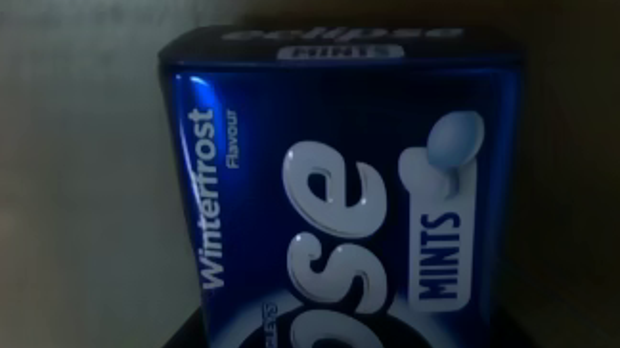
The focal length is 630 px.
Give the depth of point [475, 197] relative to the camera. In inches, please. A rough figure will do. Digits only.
3
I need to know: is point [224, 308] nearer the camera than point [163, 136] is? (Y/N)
Y
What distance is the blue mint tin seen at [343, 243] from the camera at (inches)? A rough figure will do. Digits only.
3
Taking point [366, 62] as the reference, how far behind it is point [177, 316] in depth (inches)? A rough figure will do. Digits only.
2
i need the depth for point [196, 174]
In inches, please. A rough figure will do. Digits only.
3
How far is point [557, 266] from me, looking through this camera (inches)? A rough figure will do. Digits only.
4
